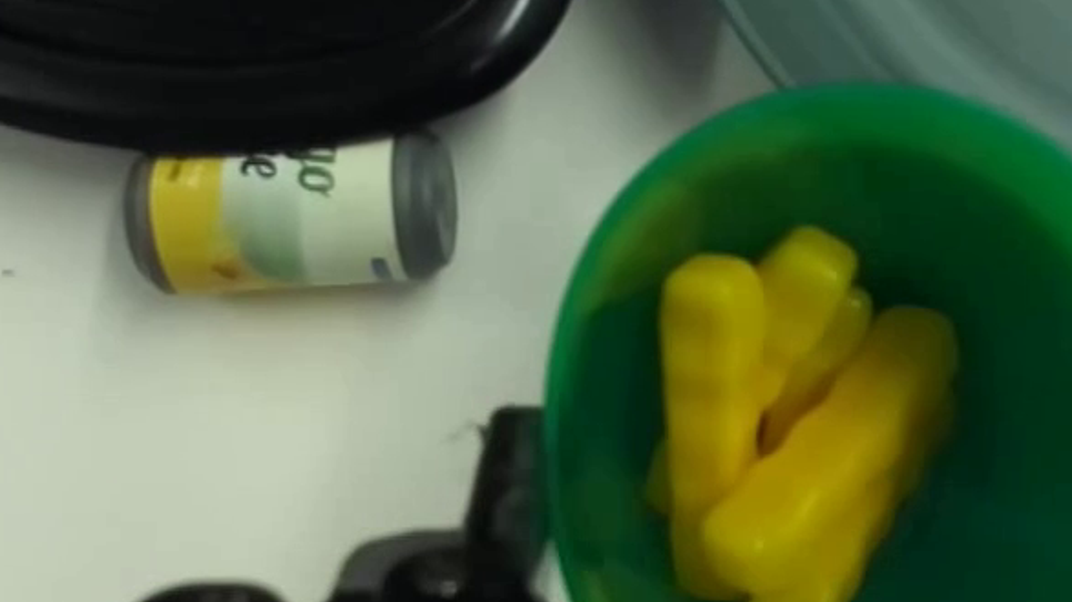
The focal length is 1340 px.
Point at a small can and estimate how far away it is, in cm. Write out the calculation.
Position in the image: (316, 217)
Edge pixels: (128, 234), (455, 203)
Span in the image = sqrt((455 - 128)^2 + (234 - 203)^2) = 328 px
Real span: about 5.6 cm
Distance = focal length * real span / span in the image = 1340 * 5.6 / 328 = 22.9 cm
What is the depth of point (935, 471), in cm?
18.7
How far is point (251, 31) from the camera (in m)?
0.252
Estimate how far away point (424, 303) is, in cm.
24.9
